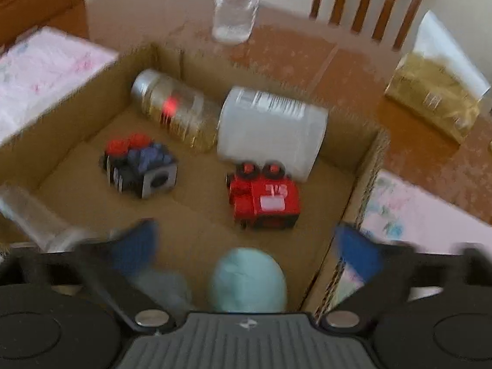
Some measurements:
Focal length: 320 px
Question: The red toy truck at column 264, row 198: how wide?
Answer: 5.3 centimetres

